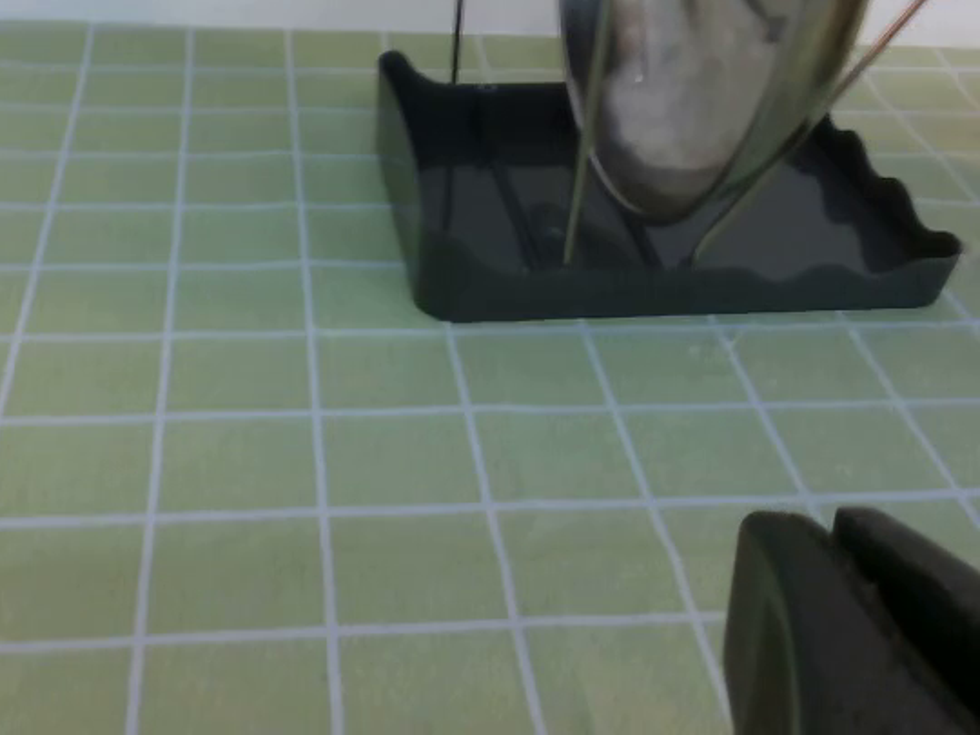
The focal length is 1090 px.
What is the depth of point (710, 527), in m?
0.326
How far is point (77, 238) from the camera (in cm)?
42.8
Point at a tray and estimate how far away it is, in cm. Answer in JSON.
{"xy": [478, 158], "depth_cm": 49.9}
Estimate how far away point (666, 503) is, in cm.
33.3
